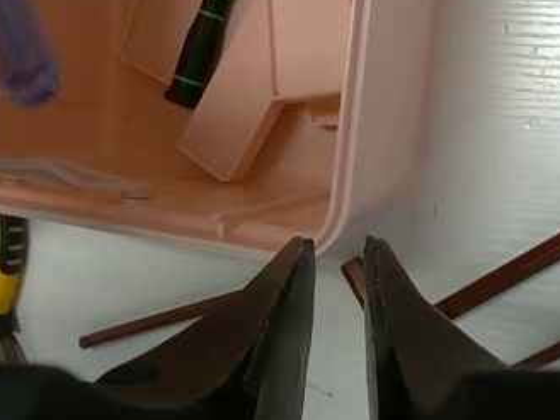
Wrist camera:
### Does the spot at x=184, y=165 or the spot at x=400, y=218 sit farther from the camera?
The spot at x=184, y=165.

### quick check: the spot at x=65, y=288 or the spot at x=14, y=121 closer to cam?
The spot at x=14, y=121.

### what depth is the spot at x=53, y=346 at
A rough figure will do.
43 cm.

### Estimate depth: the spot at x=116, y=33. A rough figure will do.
37 cm.

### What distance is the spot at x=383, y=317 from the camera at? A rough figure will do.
10 cm.

